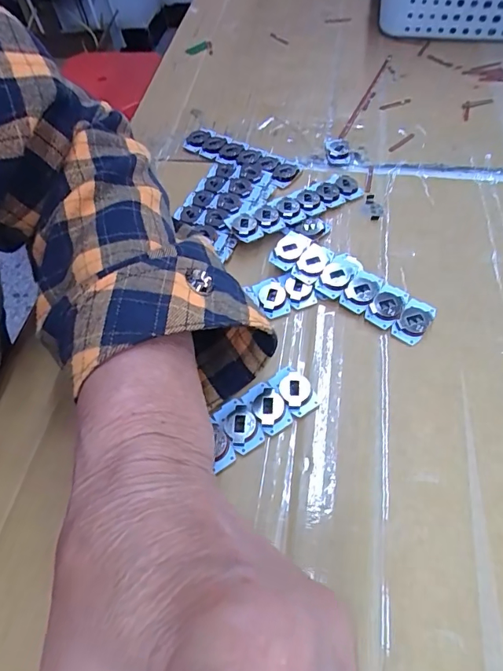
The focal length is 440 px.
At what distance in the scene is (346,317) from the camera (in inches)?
10.85

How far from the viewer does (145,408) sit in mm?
159

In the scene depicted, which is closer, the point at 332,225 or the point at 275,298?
the point at 275,298

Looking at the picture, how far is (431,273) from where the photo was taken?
0.29 meters

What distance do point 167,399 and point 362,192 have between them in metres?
0.24

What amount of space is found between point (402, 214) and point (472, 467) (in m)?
0.19

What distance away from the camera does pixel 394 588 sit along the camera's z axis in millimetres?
196

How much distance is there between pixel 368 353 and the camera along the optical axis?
260 mm

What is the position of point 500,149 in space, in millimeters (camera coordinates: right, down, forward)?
(197, -147, 349)

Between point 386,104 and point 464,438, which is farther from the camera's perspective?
point 386,104

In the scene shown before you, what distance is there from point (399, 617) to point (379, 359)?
12.7cm

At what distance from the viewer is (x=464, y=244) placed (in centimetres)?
29.9

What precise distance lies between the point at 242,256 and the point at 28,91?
5.98 inches

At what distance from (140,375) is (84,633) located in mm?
82

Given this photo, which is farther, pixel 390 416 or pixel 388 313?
pixel 388 313

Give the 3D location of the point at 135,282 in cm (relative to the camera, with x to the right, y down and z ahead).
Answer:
(-4.9, -2.2, 18.7)

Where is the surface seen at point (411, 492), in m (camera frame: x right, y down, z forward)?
(0.078, 0.077, 0.217)

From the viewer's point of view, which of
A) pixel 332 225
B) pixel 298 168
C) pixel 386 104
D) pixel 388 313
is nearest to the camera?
pixel 388 313

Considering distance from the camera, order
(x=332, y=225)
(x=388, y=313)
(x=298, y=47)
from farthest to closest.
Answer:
1. (x=298, y=47)
2. (x=332, y=225)
3. (x=388, y=313)

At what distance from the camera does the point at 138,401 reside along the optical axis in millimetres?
159

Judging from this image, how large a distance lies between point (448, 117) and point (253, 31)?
279 millimetres

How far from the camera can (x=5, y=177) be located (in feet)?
0.69

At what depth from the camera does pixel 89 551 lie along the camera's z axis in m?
0.12
